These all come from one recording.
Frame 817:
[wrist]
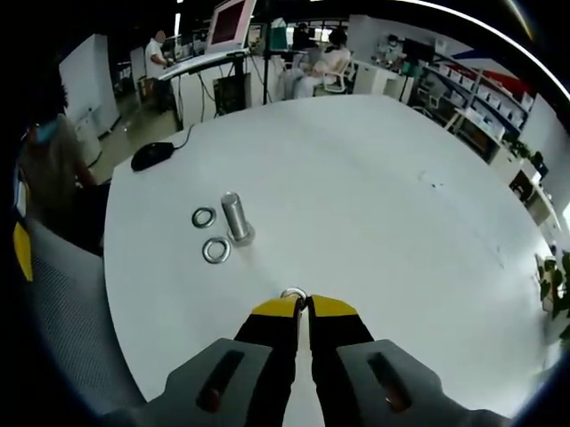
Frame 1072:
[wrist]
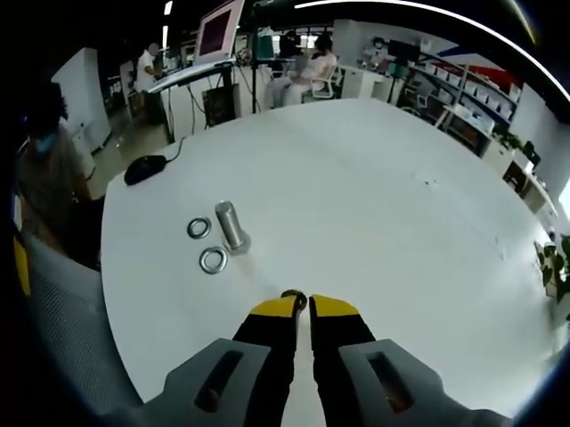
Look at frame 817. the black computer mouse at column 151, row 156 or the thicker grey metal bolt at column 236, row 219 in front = thicker grey metal bolt
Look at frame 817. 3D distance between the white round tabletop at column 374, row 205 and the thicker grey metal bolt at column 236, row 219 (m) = 0.198
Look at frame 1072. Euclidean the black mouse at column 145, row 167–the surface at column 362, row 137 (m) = 0.511
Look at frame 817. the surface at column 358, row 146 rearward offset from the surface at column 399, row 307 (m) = 0.202
